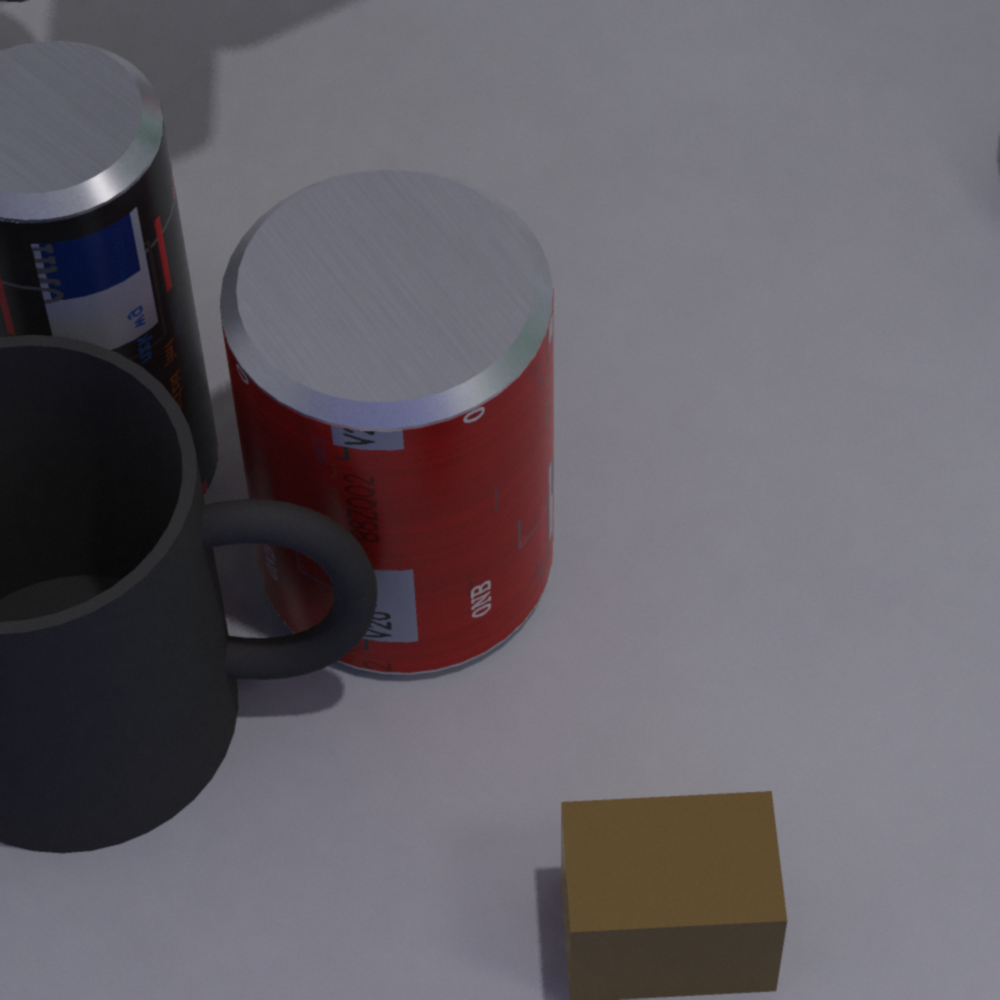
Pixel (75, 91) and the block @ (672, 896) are twenty-two centimetres apart.
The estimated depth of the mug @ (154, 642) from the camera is sixty-one centimetres.
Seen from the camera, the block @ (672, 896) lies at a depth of sixty-one centimetres.
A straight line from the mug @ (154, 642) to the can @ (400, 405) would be seven centimetres long.
